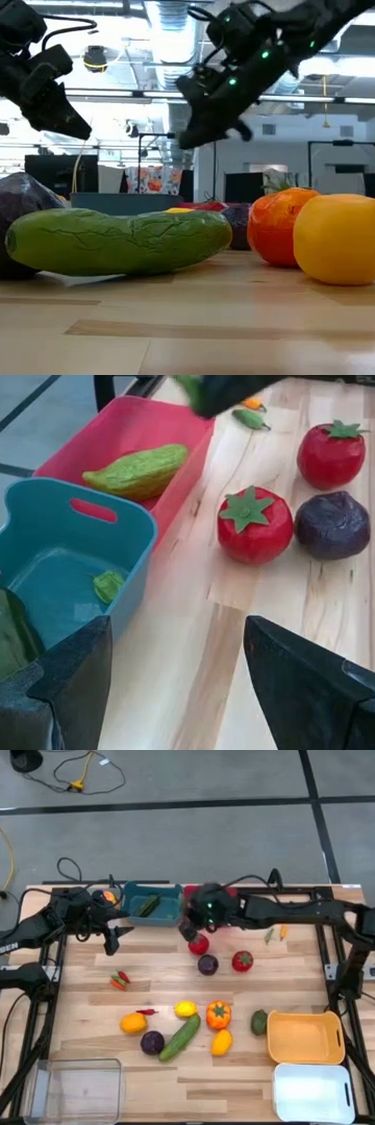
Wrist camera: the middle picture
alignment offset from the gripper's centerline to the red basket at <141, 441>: left 0.7 in, then up 2.4 in
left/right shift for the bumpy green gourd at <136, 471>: left 0.8 in
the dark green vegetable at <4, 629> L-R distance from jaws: left 4.6 in
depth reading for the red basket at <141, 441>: 17.5 in
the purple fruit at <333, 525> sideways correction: right 5.9 in
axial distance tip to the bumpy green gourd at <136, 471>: 11.1 in
